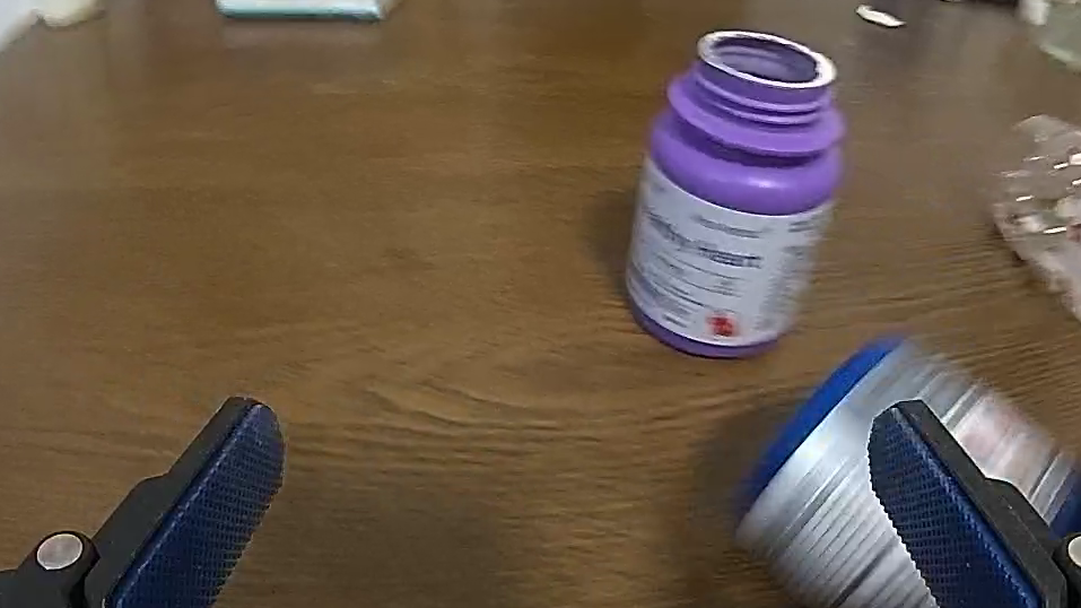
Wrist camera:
Which side of the frame, right or left, holds the purple jar at (737, 193)?

right

Of the two sideways gaps around the purple jar at (737, 193), is the gap to the left border the smaller one?

no

